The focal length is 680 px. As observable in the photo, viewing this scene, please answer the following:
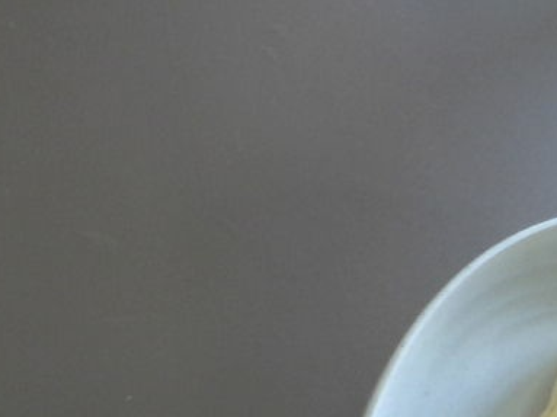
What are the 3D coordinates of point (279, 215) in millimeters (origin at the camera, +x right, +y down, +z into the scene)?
(1, 2, 226)

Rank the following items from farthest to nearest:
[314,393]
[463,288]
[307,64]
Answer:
[307,64] → [314,393] → [463,288]

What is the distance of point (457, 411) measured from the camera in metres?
0.188

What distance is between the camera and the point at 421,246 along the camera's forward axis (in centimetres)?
23.8

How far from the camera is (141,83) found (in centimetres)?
22.2

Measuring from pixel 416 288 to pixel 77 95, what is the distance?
0.425ft

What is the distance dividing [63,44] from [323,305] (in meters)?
0.119

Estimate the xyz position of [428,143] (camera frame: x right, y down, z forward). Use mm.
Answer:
(55, -24, 247)

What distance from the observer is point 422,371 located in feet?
0.611

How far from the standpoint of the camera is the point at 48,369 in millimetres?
198

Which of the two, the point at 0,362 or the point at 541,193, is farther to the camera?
the point at 541,193

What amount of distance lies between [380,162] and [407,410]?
0.091 m

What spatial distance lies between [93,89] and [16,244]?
55mm

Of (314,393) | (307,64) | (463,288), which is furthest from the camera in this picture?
(307,64)

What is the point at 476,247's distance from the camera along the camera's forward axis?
243mm

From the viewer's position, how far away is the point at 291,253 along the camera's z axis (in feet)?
0.736

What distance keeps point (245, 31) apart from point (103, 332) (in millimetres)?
112

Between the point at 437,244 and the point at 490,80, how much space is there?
6.9 cm

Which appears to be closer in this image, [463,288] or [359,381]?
[463,288]

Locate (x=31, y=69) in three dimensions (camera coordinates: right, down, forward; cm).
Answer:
(-7.7, -4.4, 21.4)

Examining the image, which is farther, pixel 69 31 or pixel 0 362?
pixel 69 31

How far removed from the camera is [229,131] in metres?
0.227

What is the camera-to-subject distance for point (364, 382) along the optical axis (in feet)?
0.729
